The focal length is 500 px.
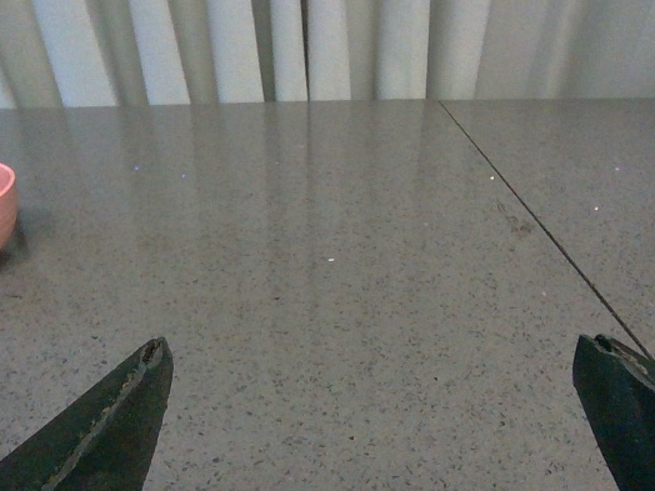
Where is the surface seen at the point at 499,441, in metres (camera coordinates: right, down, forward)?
(0.077, 0.089, 0.226)

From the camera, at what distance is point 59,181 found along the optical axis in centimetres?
47.6

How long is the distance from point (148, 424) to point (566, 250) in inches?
13.80

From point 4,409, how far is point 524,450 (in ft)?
0.81

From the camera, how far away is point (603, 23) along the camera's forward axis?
703 millimetres

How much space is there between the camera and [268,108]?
2.222ft

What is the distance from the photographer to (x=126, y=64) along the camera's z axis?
0.70 m

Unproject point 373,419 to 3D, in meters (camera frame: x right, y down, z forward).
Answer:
(0.021, 0.082, 0.237)

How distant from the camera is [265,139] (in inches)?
22.60

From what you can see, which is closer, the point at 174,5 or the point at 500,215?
the point at 500,215

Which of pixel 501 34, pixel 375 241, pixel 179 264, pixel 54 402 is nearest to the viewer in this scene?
pixel 54 402

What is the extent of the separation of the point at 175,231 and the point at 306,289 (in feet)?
0.43

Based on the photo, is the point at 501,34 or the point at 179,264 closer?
the point at 179,264

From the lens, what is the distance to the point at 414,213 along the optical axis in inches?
16.45

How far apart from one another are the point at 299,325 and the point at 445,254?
5.13 inches

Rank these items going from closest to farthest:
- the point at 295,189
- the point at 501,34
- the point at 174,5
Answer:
the point at 295,189 → the point at 174,5 → the point at 501,34

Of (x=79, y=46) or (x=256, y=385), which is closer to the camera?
(x=256, y=385)

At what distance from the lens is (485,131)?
1.967ft

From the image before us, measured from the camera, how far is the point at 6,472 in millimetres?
64

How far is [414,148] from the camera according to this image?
551 mm

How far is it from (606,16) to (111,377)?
82.4cm

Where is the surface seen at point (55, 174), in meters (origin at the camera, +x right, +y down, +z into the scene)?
(-0.274, -0.072, 0.492)

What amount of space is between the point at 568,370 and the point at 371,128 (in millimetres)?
410
